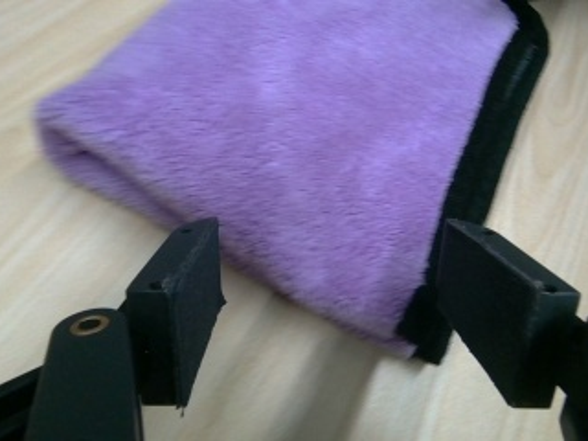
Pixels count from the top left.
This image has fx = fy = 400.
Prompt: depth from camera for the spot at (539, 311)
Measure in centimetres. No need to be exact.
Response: Approximately 7 centimetres.

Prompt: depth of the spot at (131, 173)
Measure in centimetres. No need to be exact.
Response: About 13 centimetres from the camera.

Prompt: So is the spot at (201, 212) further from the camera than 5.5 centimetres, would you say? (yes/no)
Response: Yes.

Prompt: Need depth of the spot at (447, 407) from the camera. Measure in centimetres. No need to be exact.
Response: It's roughly 12 centimetres from the lens.

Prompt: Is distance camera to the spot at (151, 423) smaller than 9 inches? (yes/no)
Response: Yes.

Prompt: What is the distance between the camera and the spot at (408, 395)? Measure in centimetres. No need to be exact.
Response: Maybe 12 centimetres.

